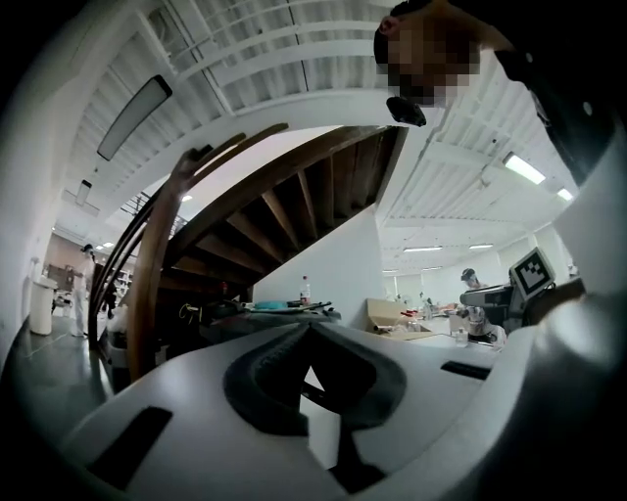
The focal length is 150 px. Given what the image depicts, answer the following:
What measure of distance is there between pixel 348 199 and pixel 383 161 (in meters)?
0.578

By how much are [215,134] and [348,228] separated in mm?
1834

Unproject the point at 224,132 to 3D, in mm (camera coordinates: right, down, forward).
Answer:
(-672, -935, 893)

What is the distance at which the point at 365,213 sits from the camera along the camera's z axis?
2.077 m

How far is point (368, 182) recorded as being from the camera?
151.8 cm

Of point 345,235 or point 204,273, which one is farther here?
point 345,235

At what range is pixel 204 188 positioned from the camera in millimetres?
996

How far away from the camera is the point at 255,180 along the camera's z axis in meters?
0.823

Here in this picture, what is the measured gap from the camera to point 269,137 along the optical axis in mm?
977

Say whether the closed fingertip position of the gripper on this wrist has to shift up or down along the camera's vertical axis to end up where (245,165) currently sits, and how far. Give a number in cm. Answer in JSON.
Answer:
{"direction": "up", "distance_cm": 67.4}

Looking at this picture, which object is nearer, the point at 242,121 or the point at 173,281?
the point at 242,121

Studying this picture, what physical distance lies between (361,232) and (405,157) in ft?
3.613

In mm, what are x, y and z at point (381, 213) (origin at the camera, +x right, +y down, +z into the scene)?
(1096, -548, 2081)

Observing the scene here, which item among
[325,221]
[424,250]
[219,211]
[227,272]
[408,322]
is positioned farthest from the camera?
[424,250]

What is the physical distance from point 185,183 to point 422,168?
8.121 ft

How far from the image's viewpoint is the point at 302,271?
6.177 ft

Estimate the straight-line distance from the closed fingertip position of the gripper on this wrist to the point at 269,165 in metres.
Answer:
0.978

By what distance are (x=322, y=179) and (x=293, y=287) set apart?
1307 millimetres

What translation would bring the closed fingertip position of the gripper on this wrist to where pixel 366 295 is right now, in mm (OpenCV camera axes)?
(721, 525, 1652)

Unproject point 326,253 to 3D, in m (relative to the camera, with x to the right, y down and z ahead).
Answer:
(0.226, 0.056, 1.925)

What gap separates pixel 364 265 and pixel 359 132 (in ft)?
4.938

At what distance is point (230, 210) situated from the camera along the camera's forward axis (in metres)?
0.784

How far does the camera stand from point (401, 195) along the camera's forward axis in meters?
1.647

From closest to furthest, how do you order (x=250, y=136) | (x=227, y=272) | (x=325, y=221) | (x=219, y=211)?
(x=219, y=211)
(x=250, y=136)
(x=227, y=272)
(x=325, y=221)

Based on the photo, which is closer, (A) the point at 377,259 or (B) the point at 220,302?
(B) the point at 220,302

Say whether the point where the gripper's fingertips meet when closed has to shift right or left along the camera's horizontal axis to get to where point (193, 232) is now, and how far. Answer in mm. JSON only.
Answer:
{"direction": "left", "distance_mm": 728}

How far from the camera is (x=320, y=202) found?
1.421 metres
